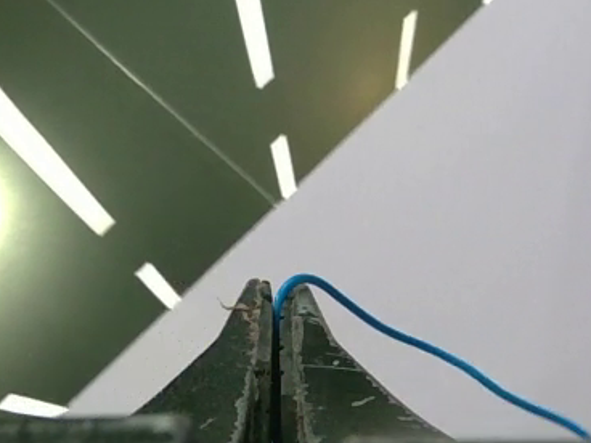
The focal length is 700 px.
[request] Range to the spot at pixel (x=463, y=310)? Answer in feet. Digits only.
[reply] 2.5
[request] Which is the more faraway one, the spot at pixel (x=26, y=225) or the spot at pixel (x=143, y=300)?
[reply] spot at pixel (x=143, y=300)
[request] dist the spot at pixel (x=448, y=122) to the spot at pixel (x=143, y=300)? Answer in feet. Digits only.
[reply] 7.5
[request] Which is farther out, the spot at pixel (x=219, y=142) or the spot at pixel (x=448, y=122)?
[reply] spot at pixel (x=219, y=142)
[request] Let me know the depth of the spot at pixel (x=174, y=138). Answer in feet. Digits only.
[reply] 8.0
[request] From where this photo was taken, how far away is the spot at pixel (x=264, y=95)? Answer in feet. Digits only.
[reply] 8.8
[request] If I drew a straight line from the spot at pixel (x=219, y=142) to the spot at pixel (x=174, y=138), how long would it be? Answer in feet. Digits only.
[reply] 0.9
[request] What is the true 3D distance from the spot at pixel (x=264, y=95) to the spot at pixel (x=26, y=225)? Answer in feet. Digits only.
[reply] 3.4
